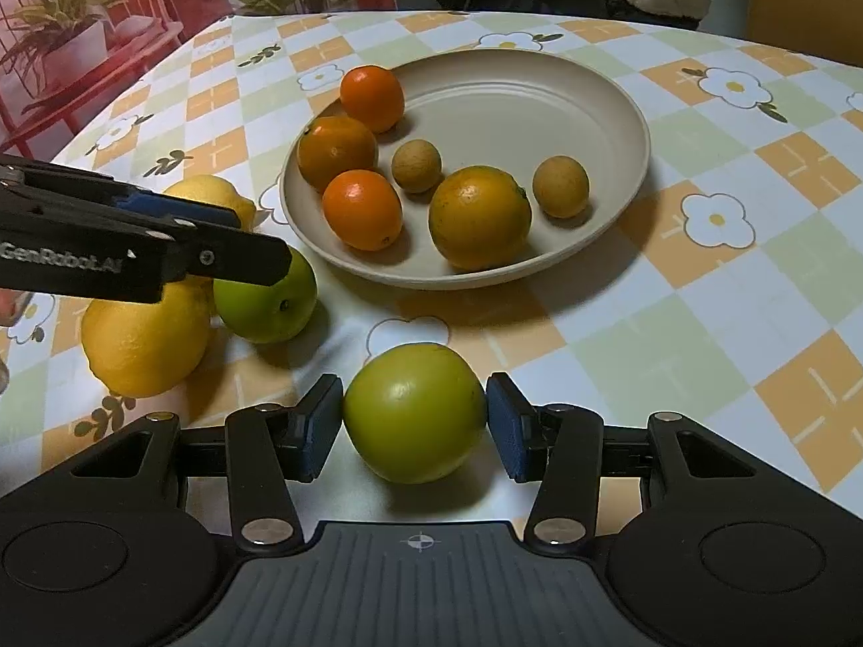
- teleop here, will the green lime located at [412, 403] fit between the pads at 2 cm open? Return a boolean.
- False
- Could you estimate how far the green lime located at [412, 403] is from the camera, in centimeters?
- Roughly 13.1 cm.
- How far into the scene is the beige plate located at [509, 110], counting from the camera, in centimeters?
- Roughly 29.0 cm.
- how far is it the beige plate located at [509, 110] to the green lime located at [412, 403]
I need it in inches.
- Roughly 8.5 in.
